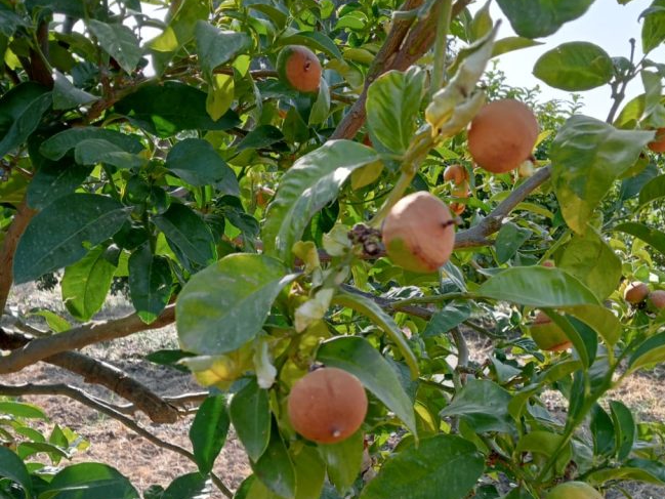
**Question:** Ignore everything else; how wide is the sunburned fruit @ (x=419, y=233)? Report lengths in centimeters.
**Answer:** About 4 centimeters

